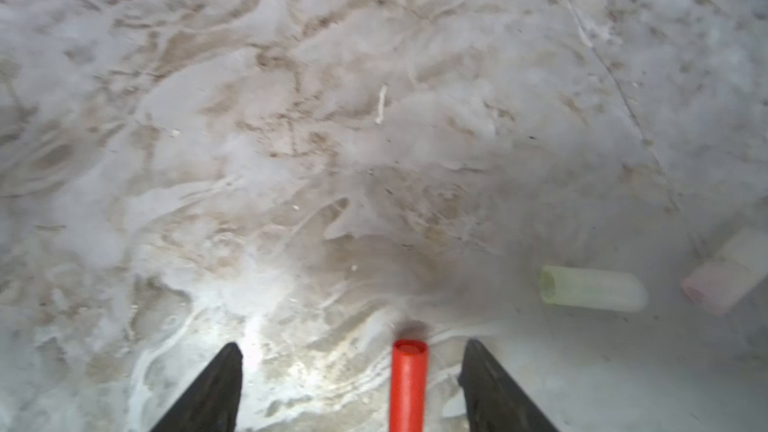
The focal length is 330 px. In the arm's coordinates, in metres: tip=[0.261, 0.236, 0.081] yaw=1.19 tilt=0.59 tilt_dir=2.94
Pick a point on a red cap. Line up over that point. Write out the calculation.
Red cap: pixel (407, 394)
Spot straight below the gripper: (370, 300)
Error right in the image ≈ 0.017 m
Error up in the image ≈ -0.033 m
Image right, in the arm's axes = (cos(yaw), sin(yaw)) = (cos(1.19), sin(1.19)) = (0.372, 0.928)
Image up, in the arm's axes = (-sin(yaw), cos(yaw)) = (-0.928, 0.372)
Move = error right * image right + error up * image up = 0.017 * (0.372, 0.928) + (-0.033) * (-0.928, 0.372) = (0.037, 0.004) m
Target = tip + move = (0.261, 0.236) + (0.037, 0.004) = (0.298, 0.240) m
Length of the move = sqrt(0.037^2 + 0.004^2) = 0.037 m
Lined up already (within 0.02 m)? 0.037 >= 0.02, so no
